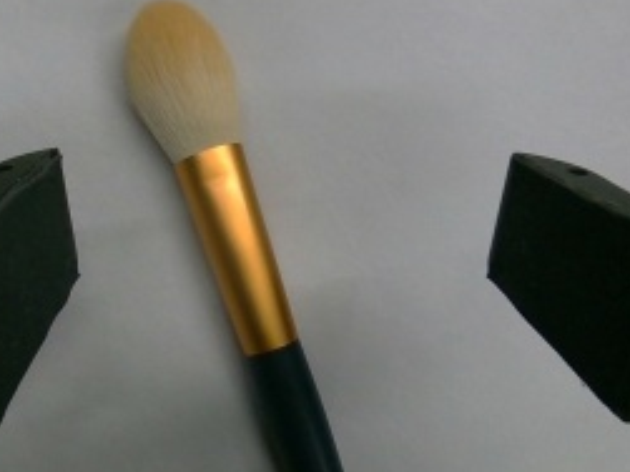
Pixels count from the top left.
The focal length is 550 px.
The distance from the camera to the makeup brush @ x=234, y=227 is 118 mm.
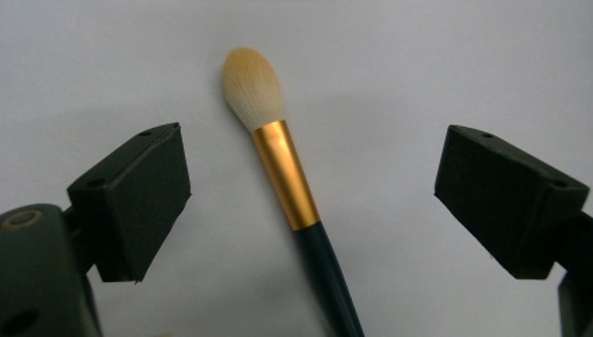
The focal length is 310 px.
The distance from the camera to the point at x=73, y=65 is 119 mm.
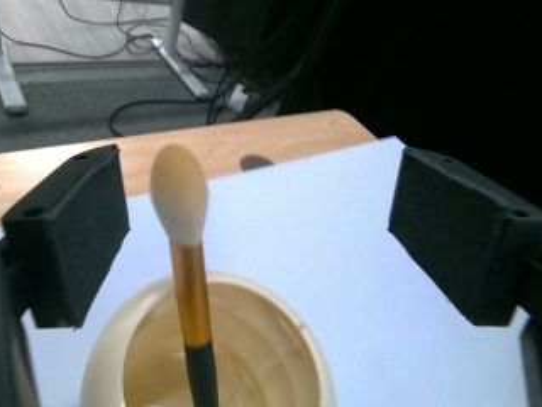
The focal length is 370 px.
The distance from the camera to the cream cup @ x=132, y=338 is 142 mm.
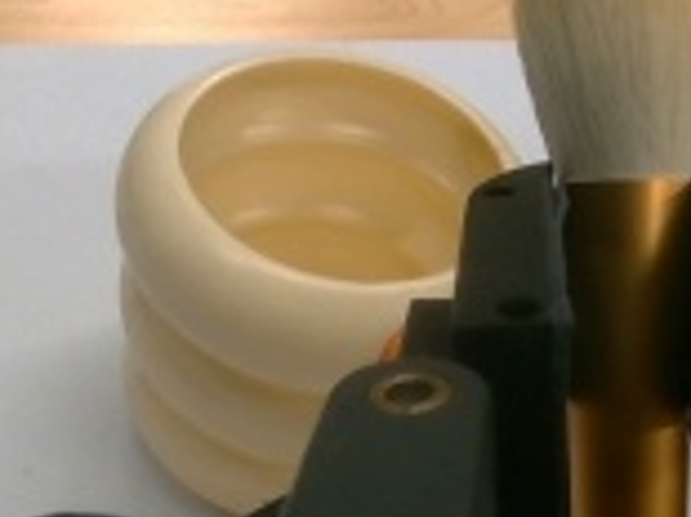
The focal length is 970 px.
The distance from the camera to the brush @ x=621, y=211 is 103 mm.
